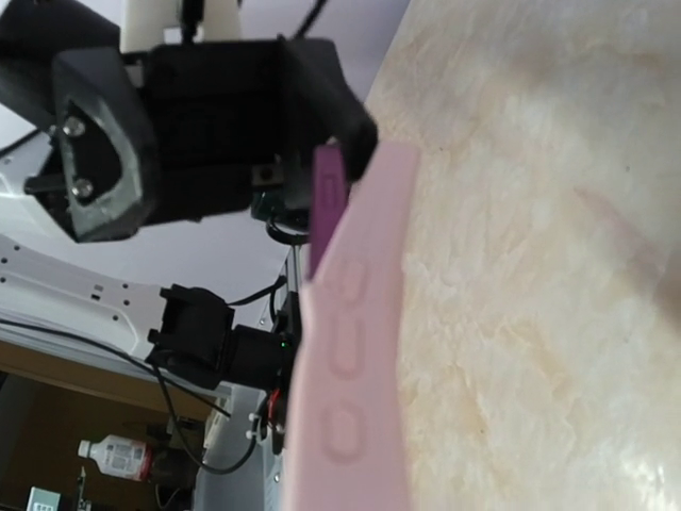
<question>delta depth the spot at pixel (508,360) vs the spot at pixel (315,106)? Report lengths in metres. No need to be exact. Answer in JSON.</question>
<answer>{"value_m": 0.06}</answer>
<question>How far off is the spot at pixel (315,106) from the spot at pixel (595,428)? Report lengths in metres. No need to be exact. Answer in JSON.</question>
<answer>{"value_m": 0.15}</answer>
<question>Check whether the distance from the camera to the spot at pixel (614,366) is below 0.1 m. Answer in JSON.</question>
<answer>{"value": false}</answer>
<question>is the spot at pixel (555,99) closer than 0.1 m to the camera
Answer in JSON.</question>
<answer>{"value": false}</answer>
<question>Estimate the distance from the camera to the spot at pixel (330,289). Report lengths in metres. No need to be exact. Answer in JSON.</question>
<answer>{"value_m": 0.08}</answer>
<question>Work out how far the spot at pixel (148,416) is from the camera's viewpoint. Report lengths in metres. No need to be exact. Answer in JSON.</question>
<answer>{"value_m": 6.03}</answer>
